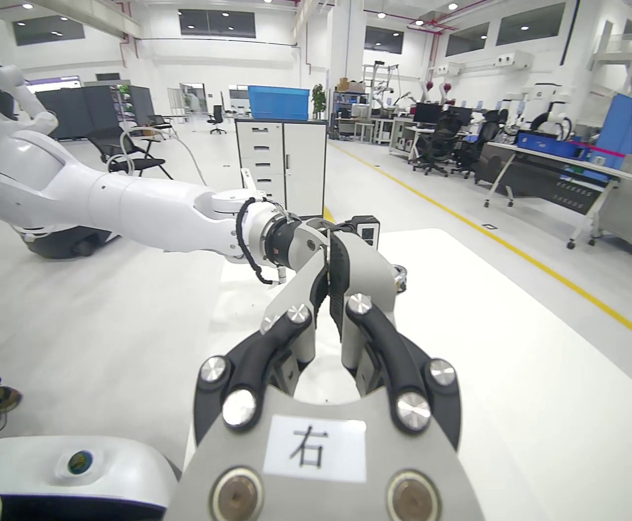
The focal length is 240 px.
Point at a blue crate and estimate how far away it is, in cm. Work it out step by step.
Pixel: (268, 102)
Edges: (249, 101), (308, 105)
Size in pixels = √((308 − 249)² + (105 − 101)²) = 59 px
Physical size ≈ 46.7 cm
Distance from the camera = focal length × physical size ÷ size in pixels = 240 × 46.7 ÷ 59 = 190.0 cm
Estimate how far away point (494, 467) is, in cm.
22.1
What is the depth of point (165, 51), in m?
5.340
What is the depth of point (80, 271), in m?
1.644
